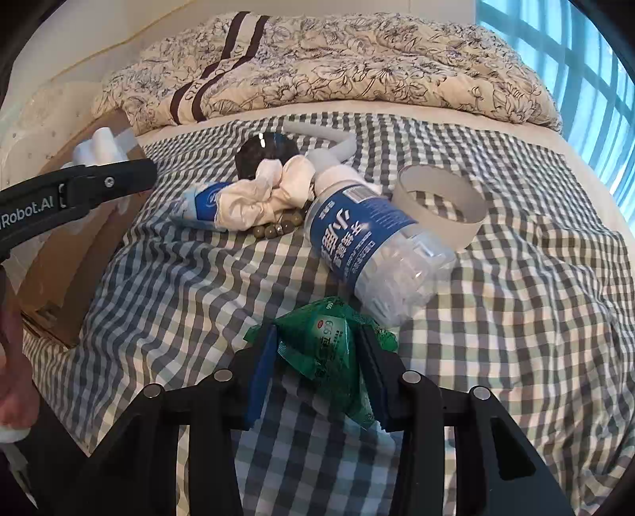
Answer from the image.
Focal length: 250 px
Q: Given the floral quilt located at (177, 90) and the green packet, return the one closer to the camera.
A: green packet
Q: Please check if the plastic bottle located at (378, 249)'s width goes beyond 3 centimetres.
A: Yes
